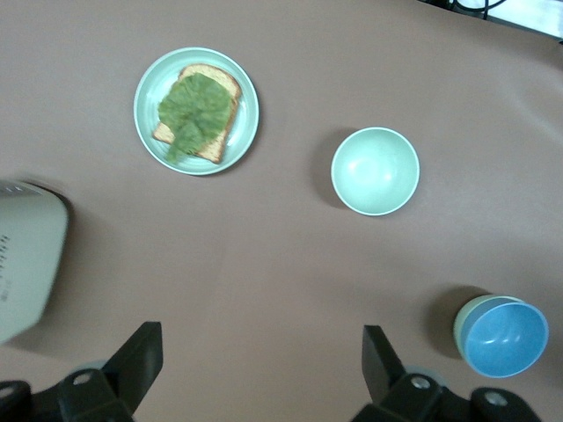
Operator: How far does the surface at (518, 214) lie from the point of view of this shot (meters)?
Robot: 0.583
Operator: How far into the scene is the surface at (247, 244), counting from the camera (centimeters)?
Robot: 58.8
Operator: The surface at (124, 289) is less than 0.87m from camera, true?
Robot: Yes
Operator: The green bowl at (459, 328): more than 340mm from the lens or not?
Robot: Yes
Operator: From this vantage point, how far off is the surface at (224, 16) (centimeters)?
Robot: 55.3
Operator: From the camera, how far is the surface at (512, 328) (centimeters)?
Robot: 56.9
